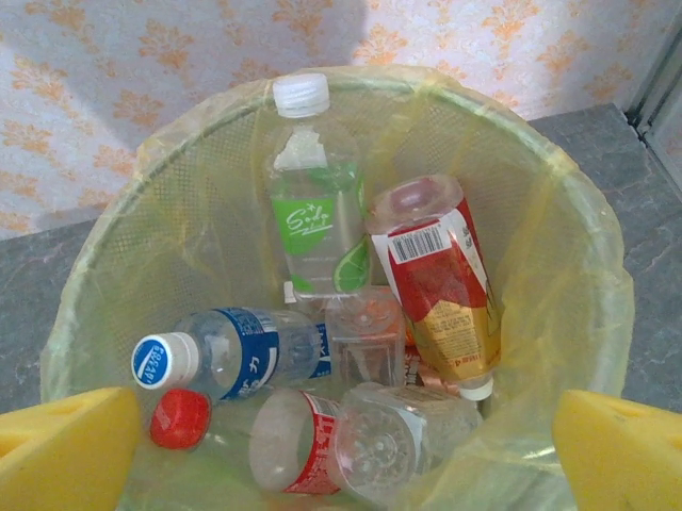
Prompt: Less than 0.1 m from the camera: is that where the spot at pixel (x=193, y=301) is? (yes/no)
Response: No

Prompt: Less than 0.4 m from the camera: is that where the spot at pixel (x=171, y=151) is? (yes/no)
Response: Yes

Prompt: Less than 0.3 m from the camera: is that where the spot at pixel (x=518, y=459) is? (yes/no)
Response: Yes

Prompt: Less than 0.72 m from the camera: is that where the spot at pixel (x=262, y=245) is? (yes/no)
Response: Yes

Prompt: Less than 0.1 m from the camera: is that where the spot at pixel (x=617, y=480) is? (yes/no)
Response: Yes

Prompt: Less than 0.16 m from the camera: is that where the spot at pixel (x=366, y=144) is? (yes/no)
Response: No

